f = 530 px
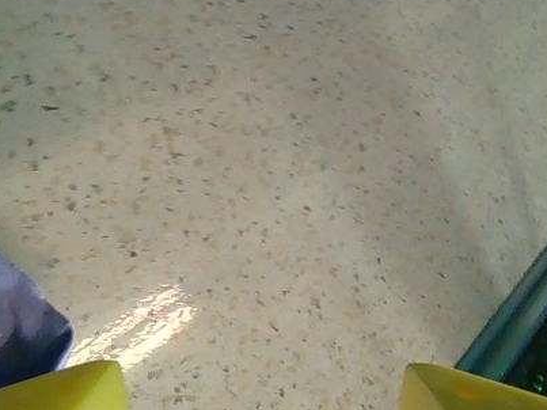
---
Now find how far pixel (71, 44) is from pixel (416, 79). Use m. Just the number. 0.185
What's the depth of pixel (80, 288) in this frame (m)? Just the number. 0.165
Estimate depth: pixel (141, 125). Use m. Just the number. 0.177
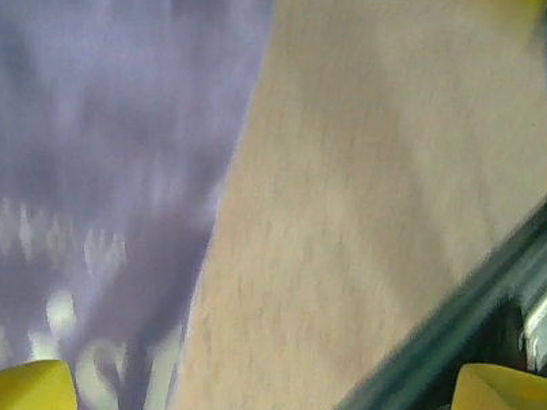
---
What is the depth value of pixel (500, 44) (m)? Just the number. 0.465
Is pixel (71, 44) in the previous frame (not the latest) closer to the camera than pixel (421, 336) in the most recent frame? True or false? True.
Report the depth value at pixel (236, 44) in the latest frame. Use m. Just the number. 0.257
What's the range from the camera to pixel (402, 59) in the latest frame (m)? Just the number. 0.359
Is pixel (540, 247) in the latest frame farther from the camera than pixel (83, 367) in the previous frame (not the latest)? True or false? True.
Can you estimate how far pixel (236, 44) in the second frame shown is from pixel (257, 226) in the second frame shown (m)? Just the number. 0.091
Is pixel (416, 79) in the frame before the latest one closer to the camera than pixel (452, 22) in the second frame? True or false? True.
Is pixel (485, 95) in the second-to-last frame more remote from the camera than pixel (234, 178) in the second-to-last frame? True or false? True.
